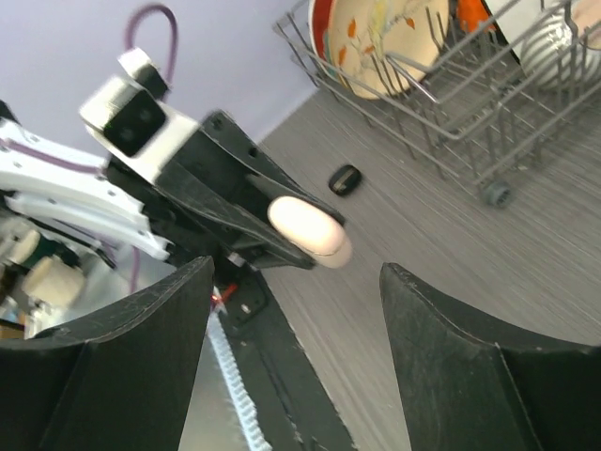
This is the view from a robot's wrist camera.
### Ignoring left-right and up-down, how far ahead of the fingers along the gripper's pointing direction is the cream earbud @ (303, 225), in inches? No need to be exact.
2

